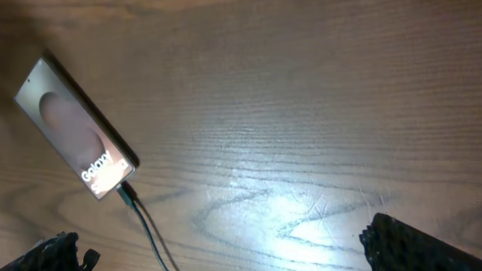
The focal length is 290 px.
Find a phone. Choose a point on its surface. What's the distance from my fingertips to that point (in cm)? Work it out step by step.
Where the fingertips would meet: at (210, 250), depth ~ 9.5 cm
Phone: at (51, 98), depth ~ 32.5 cm
Ahead = object depth - fingertip depth = 32.5 - 9.5 = 23.0 cm
Right of the fingertips ~ -18.0 cm
Down from the fingertips ~ -8.5 cm
Total distance = sqrt(ahead**2 + right**2 + down**2) = sqrt(23.0**2 + (-18.0)**2 + (-8.5)**2) = 30.4 cm
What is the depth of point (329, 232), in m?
0.28
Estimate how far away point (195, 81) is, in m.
0.28
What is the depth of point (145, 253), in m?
0.36
